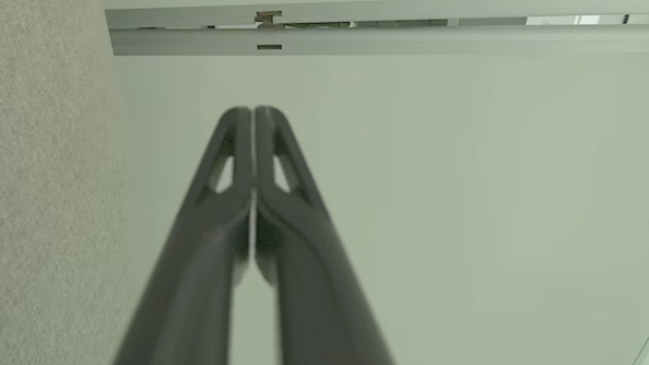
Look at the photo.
### Can you tell how far the spot at pixel x=19, y=20 is from the camera (mm)? Just the number.
257

### The spot at pixel x=321, y=1 is how far from the camera (mm)? Just the number.
700

### Please determine how far apart the spot at pixel x=321, y=1 and the spot at pixel x=436, y=2 are. Answer in mm. Just the number.
152

### I'm trying to figure out if the spot at pixel x=335, y=68 or the spot at pixel x=91, y=313 is closer to the camera. Which?
spot at pixel x=91, y=313

### Can you tell me which is farther away, the spot at pixel x=400, y=317 or the spot at pixel x=423, y=38?
spot at pixel x=400, y=317

